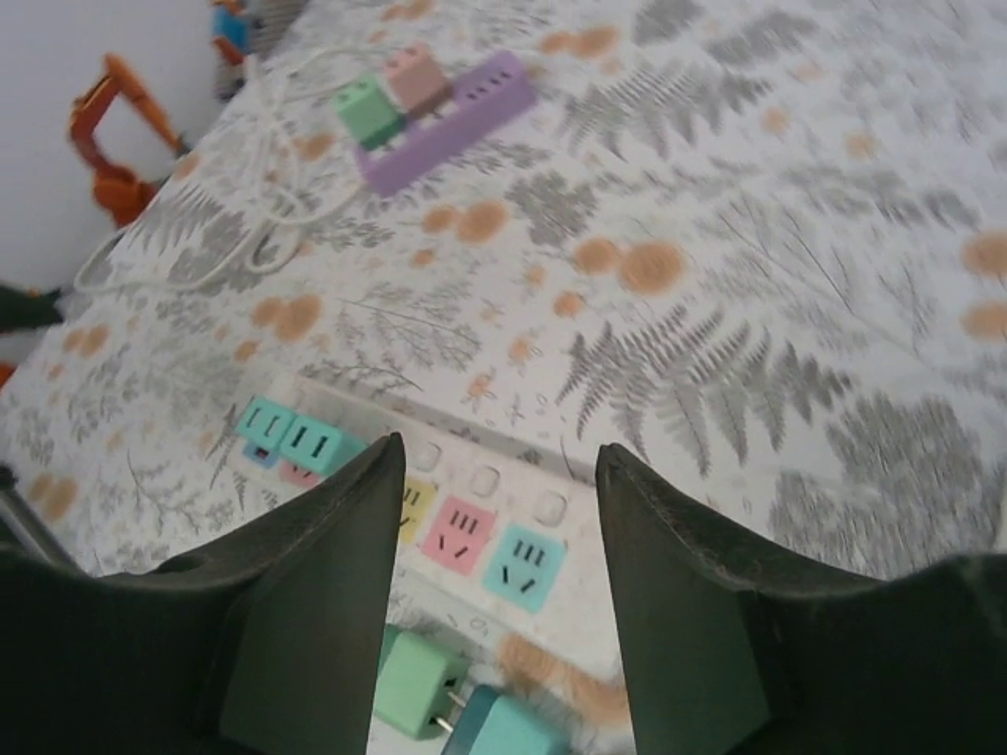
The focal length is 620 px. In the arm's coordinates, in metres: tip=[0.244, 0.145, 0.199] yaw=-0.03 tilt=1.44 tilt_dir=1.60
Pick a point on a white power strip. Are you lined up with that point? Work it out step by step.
White power strip: pixel (543, 507)
Spot straight below the gripper: (658, 606)
Gap right in the image: about -0.046 m
Gap up in the image: about 0.045 m
Image right, in the arm's axes = (cos(yaw), sin(yaw)) = (cos(-0.03), sin(-0.03)) = (1.000, -0.030)
Image up, in the arm's axes = (-sin(yaw), cos(yaw)) = (0.030, 1.000)
Move = gap right * image right + gap up * image up = -0.046 * (1.000, -0.030) + 0.045 * (0.030, 1.000) = (-0.045, 0.046) m
Goal = tip + move = (0.244, 0.145) + (-0.045, 0.046) = (0.199, 0.191) m
Distance to move = sqrt((-0.045)^2 + 0.046^2) = 0.064 m
Lined up (within 0.02 m)? 0.064 >= 0.02, so no
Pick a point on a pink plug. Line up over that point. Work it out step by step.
Pink plug: pixel (417, 76)
Spot straight below the gripper: (658, 606)
Gap right in the image: about -0.127 m
Gap up in the image: about 0.398 m
Image right, in the arm's axes = (cos(yaw), sin(yaw)) = (cos(-0.03), sin(-0.03)) = (1.000, -0.030)
Image up, in the arm's axes = (-sin(yaw), cos(yaw)) = (0.030, 1.000)
Move = gap right * image right + gap up * image up = -0.127 * (1.000, -0.030) + 0.398 * (0.030, 1.000) = (-0.115, 0.402) m
Goal = tip + move = (0.244, 0.145) + (-0.115, 0.402) = (0.129, 0.547) m
Distance to move = sqrt((-0.115)^2 + 0.402^2) = 0.418 m
Lined up already (within 0.02 m)? 0.418 >= 0.02, so no
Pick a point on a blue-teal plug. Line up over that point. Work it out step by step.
Blue-teal plug: pixel (501, 729)
Spot straight below the gripper: (658, 606)
Gap right in the image: about -0.071 m
Gap up in the image: about -0.052 m
Image right, in the arm's axes = (cos(yaw), sin(yaw)) = (cos(-0.03), sin(-0.03)) = (1.000, -0.030)
Image up, in the arm's axes = (-sin(yaw), cos(yaw)) = (0.030, 1.000)
Move = gap right * image right + gap up * image up = -0.071 * (1.000, -0.030) + (-0.052) * (0.030, 1.000) = (-0.073, -0.050) m
Goal = tip + move = (0.244, 0.145) + (-0.073, -0.050) = (0.171, 0.095) m
Distance to move = sqrt((-0.073)^2 + (-0.050)^2) = 0.088 m
Lined up already (within 0.02 m)? 0.088 >= 0.02, so no
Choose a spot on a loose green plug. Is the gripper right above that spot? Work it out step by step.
Loose green plug: pixel (413, 685)
Spot straight below the gripper: (658, 606)
Gap right in the image: about -0.119 m
Gap up in the image: about -0.033 m
Image right, in the arm's axes = (cos(yaw), sin(yaw)) = (cos(-0.03), sin(-0.03)) = (1.000, -0.030)
Image up, in the arm's axes = (-sin(yaw), cos(yaw)) = (0.030, 1.000)
Move = gap right * image right + gap up * image up = -0.119 * (1.000, -0.030) + (-0.033) * (0.030, 1.000) = (-0.120, -0.029) m
Goal = tip + move = (0.244, 0.145) + (-0.120, -0.029) = (0.124, 0.116) m
Distance to move = sqrt((-0.120)^2 + (-0.029)^2) = 0.123 m
Lined up (within 0.02 m)? 0.123 >= 0.02, so no
